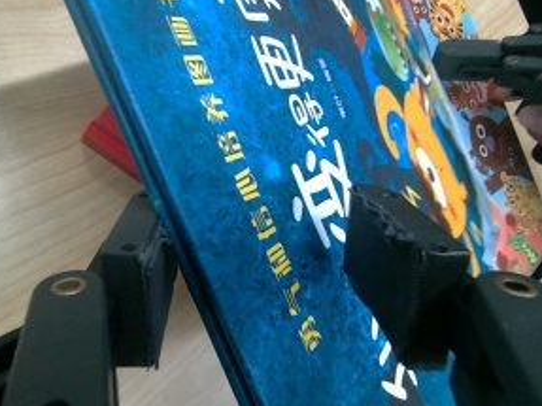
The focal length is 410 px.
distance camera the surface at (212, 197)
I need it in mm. approx. 92mm
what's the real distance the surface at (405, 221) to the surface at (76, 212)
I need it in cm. approx. 14.8cm
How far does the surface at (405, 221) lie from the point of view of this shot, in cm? approx. 9.1cm
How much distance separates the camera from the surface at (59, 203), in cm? approx. 17.7cm
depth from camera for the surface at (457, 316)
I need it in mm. approx. 78mm
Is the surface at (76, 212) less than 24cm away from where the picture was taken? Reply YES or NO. YES
